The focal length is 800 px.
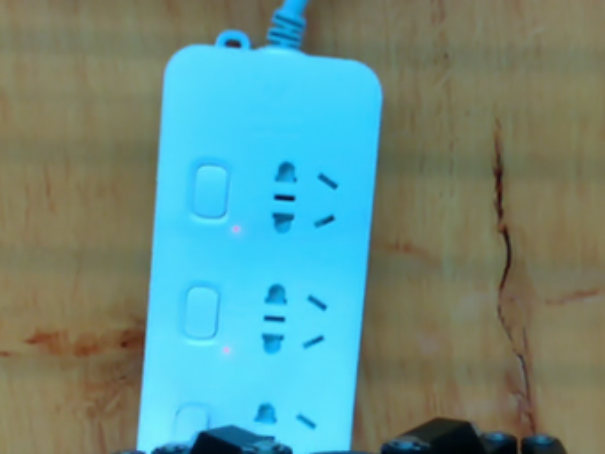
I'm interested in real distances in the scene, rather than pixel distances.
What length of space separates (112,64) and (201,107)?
49 millimetres

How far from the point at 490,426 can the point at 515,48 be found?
14.5cm

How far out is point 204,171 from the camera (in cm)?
27.2

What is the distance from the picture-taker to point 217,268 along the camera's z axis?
10.83 inches

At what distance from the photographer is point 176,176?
10.73 inches

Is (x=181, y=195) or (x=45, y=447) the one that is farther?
(x=45, y=447)

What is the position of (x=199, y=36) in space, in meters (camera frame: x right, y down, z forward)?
(-0.038, -0.070, 0.296)

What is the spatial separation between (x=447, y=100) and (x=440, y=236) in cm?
5.1

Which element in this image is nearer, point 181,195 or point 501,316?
point 181,195

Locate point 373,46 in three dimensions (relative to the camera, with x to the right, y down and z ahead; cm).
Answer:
(2.6, -6.7, 29.6)

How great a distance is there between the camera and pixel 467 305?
0.999 feet

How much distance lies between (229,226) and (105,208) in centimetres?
5.6

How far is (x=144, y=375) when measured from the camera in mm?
280

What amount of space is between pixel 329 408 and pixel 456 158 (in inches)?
4.09

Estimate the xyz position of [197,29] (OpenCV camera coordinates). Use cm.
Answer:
(-3.8, -7.2, 29.6)

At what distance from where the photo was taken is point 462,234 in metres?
0.302

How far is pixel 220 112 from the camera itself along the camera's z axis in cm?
27.1

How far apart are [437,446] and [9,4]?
229 mm

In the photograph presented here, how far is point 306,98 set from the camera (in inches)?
10.64

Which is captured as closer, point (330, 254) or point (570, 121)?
point (330, 254)

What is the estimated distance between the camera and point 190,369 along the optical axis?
27.8cm
